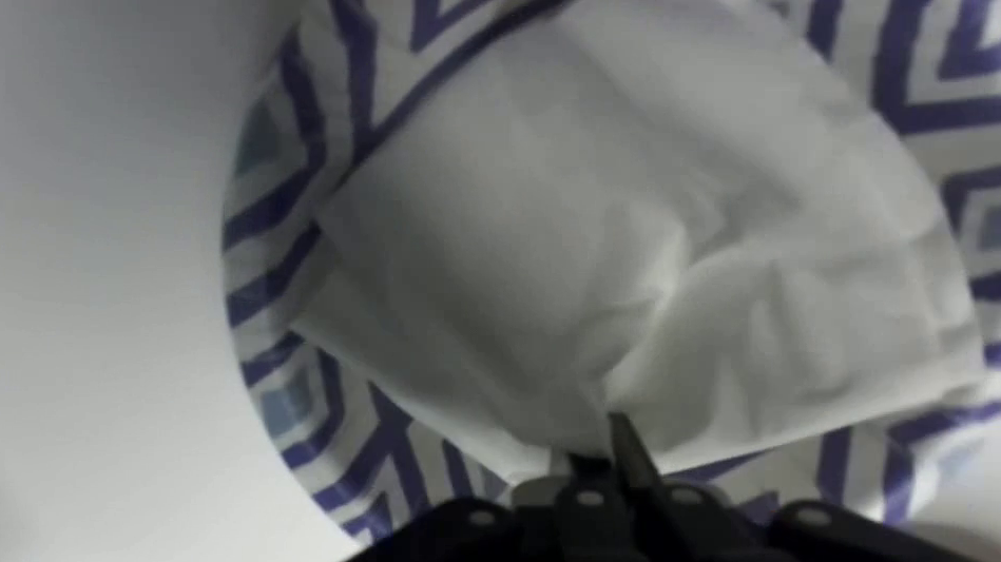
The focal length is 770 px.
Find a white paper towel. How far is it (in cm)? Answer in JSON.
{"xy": [638, 233], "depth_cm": 16.4}
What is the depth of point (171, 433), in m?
0.189
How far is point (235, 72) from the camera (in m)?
0.155
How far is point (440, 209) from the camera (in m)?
0.164
